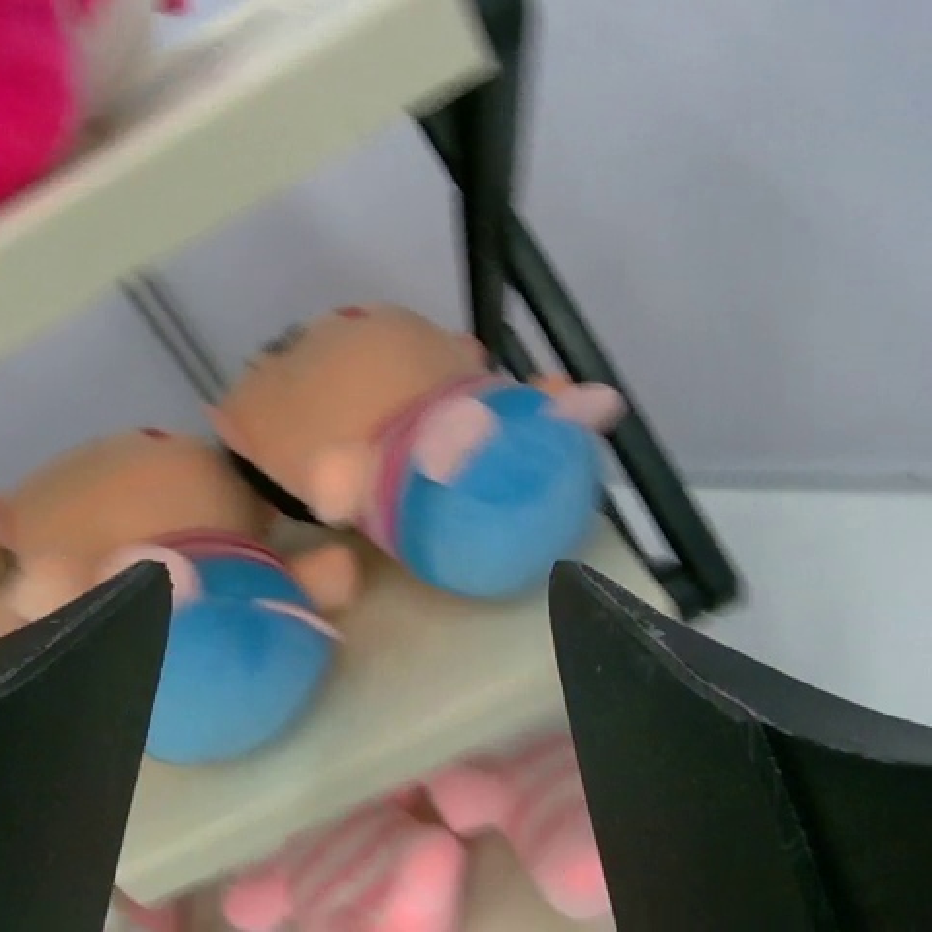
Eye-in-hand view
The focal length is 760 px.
Compared with the fingertips, the pale pink striped toy at (x=531, y=816) sits off to the side by 7.6 centimeters to the right.
Measured from the camera, the pale pink striped toy at (x=531, y=816) is 35.8 centimeters away.
